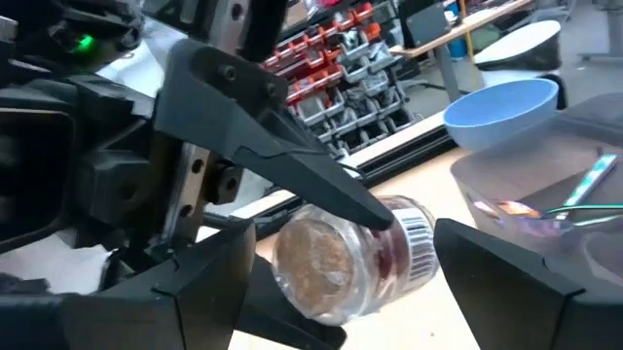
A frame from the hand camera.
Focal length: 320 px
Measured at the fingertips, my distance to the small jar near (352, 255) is 0.8in.
